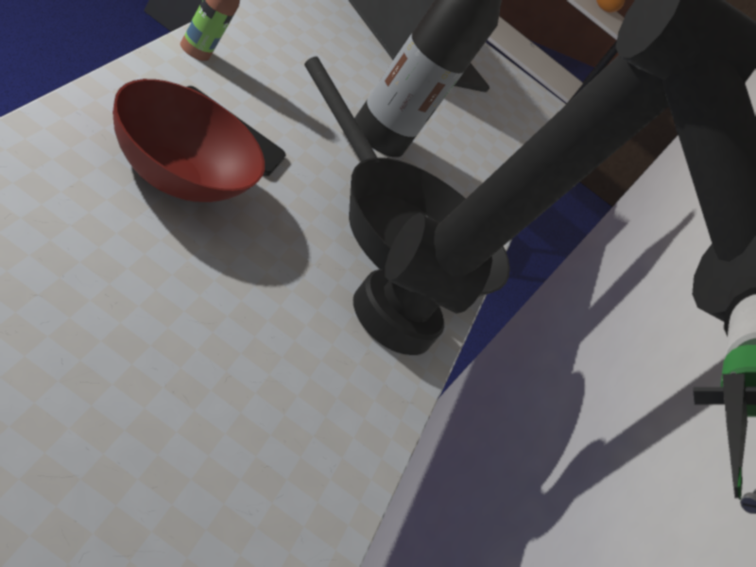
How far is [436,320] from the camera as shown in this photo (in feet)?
3.885

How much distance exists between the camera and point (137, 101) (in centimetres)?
116.2

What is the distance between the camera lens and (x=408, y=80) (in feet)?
4.641

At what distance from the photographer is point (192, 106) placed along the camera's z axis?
1205 mm

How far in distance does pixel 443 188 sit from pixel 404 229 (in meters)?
0.277

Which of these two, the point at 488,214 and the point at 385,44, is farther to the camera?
the point at 385,44

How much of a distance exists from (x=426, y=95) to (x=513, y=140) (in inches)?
15.59

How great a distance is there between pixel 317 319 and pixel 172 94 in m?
0.313

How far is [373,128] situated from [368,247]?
0.881 ft

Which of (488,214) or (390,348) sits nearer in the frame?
(488,214)

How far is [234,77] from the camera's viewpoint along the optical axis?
4.585 ft

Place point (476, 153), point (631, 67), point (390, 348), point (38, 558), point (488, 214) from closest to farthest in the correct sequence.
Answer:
point (38, 558) → point (631, 67) → point (488, 214) → point (390, 348) → point (476, 153)

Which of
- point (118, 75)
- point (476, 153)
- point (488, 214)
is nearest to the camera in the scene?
point (488, 214)

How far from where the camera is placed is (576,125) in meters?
0.935

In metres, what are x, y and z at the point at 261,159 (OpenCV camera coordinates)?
(-0.131, -0.140, 1.178)

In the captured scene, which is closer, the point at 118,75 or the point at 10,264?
the point at 10,264

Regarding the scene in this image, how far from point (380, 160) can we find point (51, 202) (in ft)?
1.568

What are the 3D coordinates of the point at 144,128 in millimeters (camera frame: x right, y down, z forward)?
(-262, -174, 1174)

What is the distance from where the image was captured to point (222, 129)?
121.2 centimetres

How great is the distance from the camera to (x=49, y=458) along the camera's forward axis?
2.657 ft

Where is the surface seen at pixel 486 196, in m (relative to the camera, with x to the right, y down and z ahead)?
(0.107, -0.086, 1.035)

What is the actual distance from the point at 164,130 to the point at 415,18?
2.019 feet

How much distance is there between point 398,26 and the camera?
170.8cm
